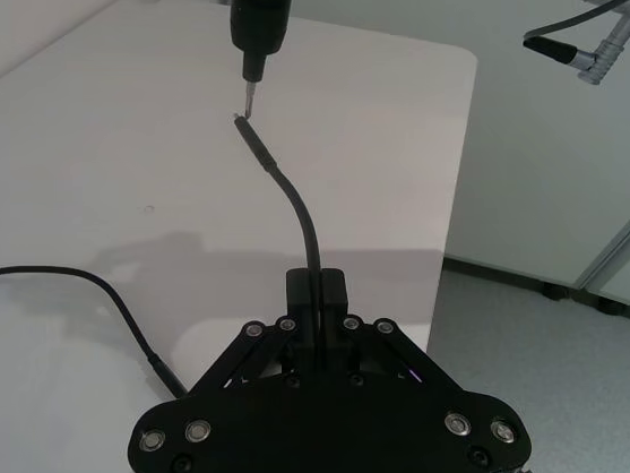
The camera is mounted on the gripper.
[INFO] white table position in the image: (x=39, y=166)
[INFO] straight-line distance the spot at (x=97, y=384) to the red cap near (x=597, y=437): No red cap in view
